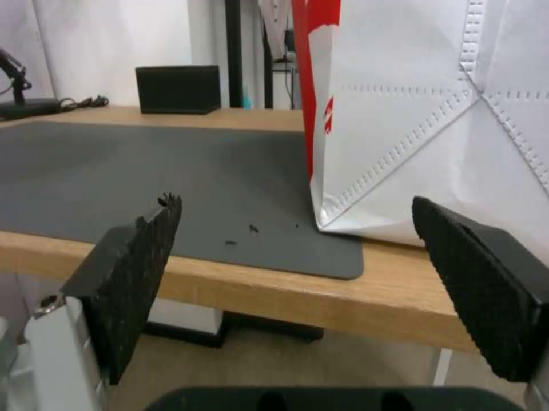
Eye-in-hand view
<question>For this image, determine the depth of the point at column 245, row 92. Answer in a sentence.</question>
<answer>The picture puts the point at column 245, row 92 at a depth of 1.138 metres.</answer>
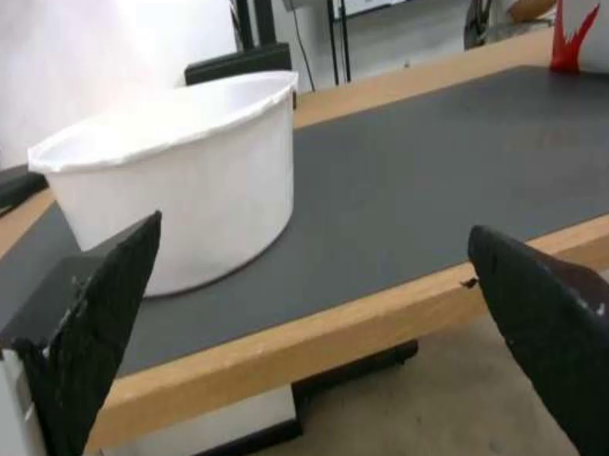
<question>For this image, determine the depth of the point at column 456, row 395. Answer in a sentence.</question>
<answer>The picture puts the point at column 456, row 395 at a depth of 1.190 metres.</answer>
